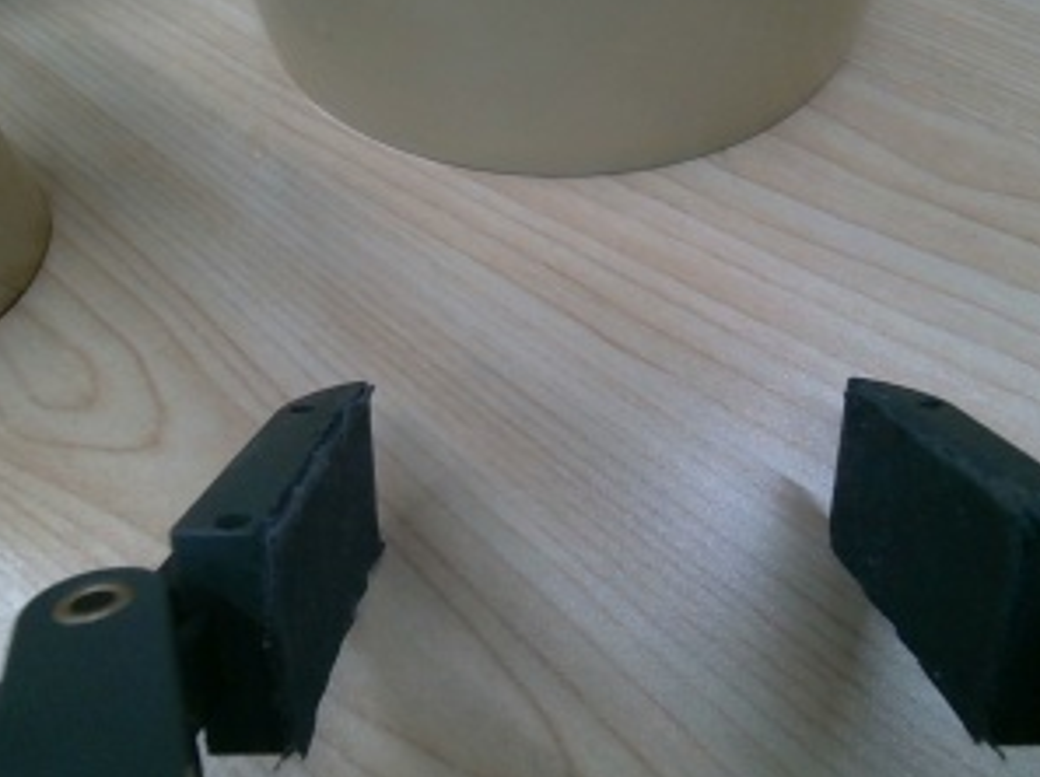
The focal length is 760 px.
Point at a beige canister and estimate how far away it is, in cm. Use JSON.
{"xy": [512, 64], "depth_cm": 12.0}
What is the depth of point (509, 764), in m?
0.091
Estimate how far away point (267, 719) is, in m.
0.065
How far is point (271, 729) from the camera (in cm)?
6.5
